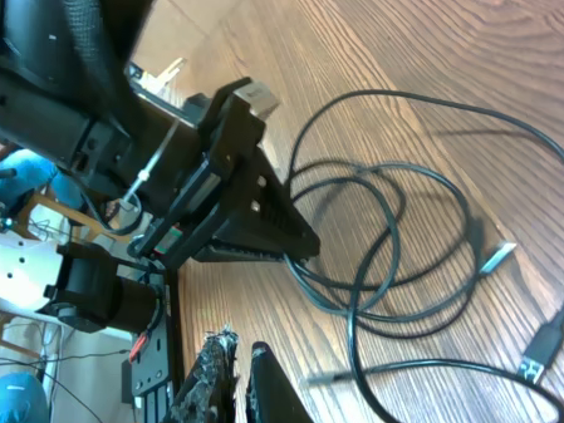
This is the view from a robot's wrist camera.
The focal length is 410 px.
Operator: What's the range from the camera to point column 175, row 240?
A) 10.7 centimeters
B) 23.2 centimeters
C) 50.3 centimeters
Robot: B) 23.2 centimeters
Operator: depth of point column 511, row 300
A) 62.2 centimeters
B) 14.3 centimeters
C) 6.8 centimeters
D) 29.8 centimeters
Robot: D) 29.8 centimeters
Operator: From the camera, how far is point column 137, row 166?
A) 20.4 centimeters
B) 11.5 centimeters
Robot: A) 20.4 centimeters
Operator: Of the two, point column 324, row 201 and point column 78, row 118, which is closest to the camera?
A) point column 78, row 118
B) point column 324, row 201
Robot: A) point column 78, row 118
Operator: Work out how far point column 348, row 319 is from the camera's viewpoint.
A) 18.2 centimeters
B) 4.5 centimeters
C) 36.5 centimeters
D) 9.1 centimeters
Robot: C) 36.5 centimeters
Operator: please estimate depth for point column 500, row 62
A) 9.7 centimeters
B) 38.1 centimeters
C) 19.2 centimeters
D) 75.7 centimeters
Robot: B) 38.1 centimeters
